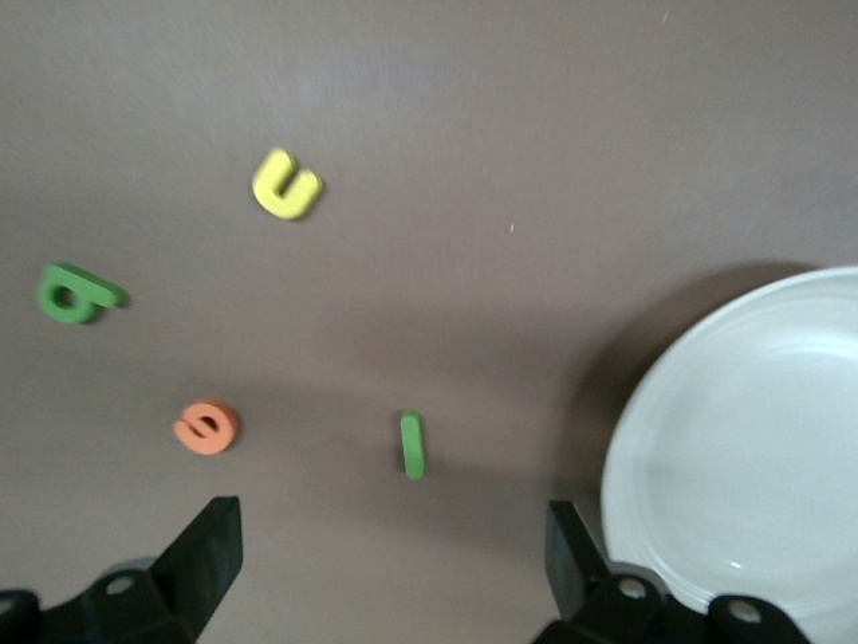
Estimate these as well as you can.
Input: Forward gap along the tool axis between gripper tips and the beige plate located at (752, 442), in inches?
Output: About 3.2in.
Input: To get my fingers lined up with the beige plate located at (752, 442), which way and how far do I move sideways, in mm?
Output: Something like 165mm right.
